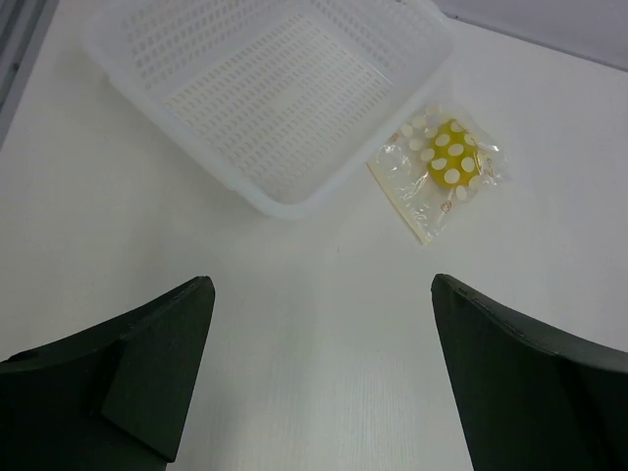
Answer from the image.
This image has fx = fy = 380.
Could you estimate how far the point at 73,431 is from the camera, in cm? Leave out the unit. 6.9
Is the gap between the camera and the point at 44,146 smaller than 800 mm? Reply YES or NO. YES
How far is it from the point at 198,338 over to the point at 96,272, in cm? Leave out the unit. 27.9
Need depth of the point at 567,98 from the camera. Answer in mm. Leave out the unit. 628
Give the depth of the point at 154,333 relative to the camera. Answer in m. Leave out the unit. 0.100
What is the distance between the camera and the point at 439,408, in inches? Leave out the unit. 15.8
